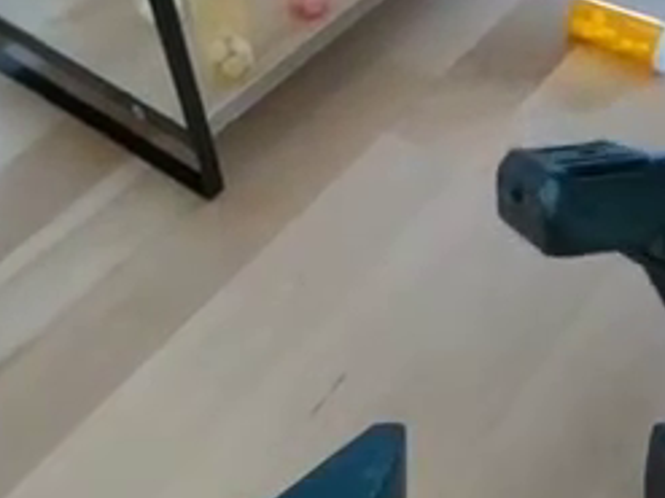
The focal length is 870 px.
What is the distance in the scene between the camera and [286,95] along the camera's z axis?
487mm

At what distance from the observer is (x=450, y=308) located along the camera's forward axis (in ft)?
1.289

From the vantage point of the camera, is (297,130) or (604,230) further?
(297,130)

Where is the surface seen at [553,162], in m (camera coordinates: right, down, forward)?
(0.058, -0.022, 0.224)

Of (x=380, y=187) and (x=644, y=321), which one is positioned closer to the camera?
(x=644, y=321)

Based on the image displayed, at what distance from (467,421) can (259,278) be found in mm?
119

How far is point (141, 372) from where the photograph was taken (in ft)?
1.255

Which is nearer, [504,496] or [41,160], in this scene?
[504,496]

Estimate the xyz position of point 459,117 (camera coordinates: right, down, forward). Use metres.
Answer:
(0.069, -0.070, 0.470)

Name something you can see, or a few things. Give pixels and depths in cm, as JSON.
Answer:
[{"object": "orange bottle", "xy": [623, 28], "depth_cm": 48.5}]

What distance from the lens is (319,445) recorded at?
354 millimetres

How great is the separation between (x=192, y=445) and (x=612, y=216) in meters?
0.209

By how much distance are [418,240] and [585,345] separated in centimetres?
9.5

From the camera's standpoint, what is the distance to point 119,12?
460 mm

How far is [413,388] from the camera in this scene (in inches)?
14.47

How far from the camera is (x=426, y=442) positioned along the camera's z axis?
35.1 cm

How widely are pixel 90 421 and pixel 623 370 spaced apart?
227 millimetres

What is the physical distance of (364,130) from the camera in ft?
1.534
